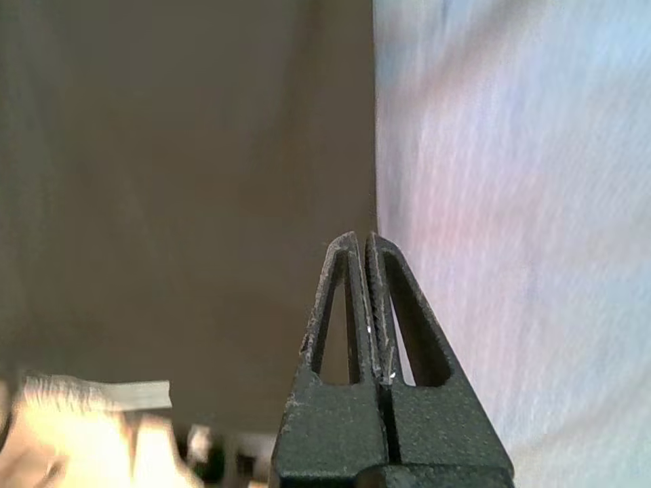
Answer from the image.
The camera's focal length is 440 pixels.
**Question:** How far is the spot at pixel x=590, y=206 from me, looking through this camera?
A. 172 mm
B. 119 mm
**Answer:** A

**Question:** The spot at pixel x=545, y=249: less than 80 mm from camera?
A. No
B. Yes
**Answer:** A

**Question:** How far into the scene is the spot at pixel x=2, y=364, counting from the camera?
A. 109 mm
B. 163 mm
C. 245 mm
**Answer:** C

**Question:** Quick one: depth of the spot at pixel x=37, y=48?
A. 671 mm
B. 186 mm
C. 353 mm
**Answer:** B

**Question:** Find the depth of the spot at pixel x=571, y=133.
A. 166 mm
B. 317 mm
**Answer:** A

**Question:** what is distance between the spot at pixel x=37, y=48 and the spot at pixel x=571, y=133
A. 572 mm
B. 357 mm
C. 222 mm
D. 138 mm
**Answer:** C

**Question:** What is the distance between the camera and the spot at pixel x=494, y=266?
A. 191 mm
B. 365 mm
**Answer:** A

